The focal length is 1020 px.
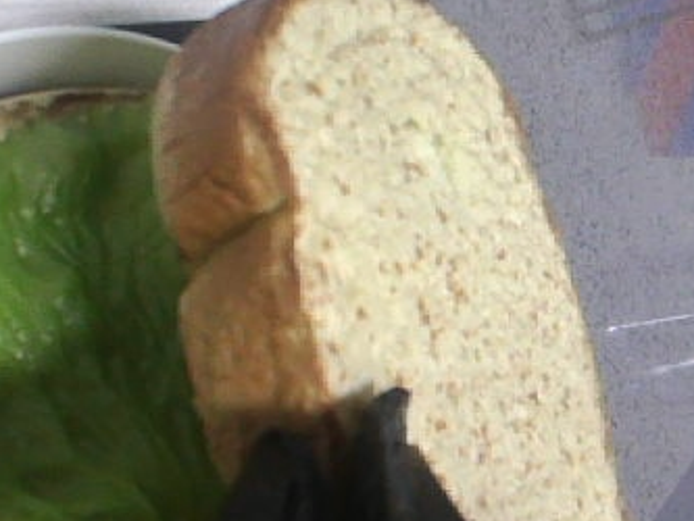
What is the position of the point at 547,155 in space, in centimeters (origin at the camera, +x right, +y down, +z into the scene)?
(7.2, -3.8, 36.8)

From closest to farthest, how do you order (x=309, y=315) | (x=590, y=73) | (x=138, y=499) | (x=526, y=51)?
1. (x=309, y=315)
2. (x=138, y=499)
3. (x=526, y=51)
4. (x=590, y=73)

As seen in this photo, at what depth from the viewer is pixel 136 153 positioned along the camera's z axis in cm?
16.7

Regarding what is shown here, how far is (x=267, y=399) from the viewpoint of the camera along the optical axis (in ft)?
0.40

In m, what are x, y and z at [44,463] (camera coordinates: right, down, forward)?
(-0.042, 0.028, 0.141)

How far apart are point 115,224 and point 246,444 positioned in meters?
0.05

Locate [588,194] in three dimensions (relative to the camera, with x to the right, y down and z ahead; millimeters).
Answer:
(93, -25, 392)

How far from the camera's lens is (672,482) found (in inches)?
16.28

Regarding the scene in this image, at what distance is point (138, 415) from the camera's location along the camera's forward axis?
148 mm

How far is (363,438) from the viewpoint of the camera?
0.12 meters

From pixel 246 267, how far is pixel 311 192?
1.3 centimetres

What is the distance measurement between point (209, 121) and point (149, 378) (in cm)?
4.3

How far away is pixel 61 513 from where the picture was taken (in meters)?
0.14

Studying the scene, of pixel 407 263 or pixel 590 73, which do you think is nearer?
pixel 407 263

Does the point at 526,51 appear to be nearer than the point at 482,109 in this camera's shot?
No

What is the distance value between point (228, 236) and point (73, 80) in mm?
66

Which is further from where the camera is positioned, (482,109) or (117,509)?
(482,109)

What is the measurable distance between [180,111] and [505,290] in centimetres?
6.5

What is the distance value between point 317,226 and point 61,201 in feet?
0.16

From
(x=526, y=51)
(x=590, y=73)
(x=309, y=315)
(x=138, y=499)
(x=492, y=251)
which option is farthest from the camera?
(x=590, y=73)

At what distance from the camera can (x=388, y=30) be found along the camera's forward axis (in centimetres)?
15.8

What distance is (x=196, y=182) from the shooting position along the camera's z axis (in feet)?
0.42

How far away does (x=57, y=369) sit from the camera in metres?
0.15
